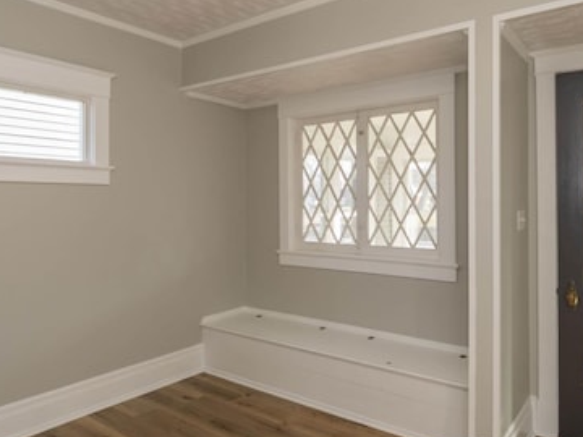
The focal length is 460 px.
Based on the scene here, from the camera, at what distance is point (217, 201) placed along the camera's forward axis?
3.98m

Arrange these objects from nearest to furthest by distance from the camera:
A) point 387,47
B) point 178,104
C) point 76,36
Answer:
point 387,47 < point 76,36 < point 178,104

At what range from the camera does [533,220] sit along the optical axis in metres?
2.69

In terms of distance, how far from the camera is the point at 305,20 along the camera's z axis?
2.81 m

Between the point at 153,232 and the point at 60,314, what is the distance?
0.82 m

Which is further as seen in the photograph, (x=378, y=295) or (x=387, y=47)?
(x=378, y=295)

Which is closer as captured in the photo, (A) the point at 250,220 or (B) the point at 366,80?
(B) the point at 366,80

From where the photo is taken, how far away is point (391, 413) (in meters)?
2.81

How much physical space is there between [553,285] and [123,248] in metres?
2.81

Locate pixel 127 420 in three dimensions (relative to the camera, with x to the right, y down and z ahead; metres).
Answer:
(-1.04, 1.29, 3.05)

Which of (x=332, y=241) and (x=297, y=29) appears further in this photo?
(x=332, y=241)

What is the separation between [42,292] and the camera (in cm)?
293

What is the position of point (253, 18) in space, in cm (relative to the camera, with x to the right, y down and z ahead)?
(-25, -134, 306)

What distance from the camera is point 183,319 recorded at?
3732mm

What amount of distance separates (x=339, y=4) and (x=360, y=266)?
1852 mm

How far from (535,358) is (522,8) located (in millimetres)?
1994

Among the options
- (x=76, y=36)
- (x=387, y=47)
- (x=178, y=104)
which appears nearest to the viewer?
(x=387, y=47)

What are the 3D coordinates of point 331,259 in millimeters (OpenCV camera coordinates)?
(324, 325, 3672)

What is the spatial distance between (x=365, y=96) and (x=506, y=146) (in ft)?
4.45

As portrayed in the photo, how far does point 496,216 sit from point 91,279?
2.55 meters

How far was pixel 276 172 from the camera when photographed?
4.01m

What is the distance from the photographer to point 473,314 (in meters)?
2.25

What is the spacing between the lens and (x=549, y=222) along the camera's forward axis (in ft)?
8.67
